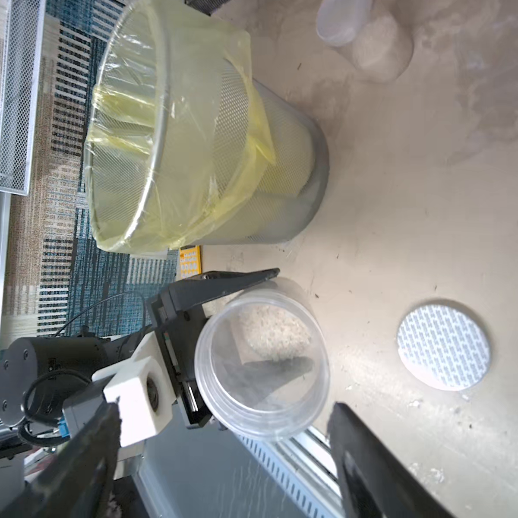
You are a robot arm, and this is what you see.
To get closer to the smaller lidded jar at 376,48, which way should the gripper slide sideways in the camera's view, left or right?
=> right
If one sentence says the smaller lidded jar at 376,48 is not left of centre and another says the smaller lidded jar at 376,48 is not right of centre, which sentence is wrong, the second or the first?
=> the second
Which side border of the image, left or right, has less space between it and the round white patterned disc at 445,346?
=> right
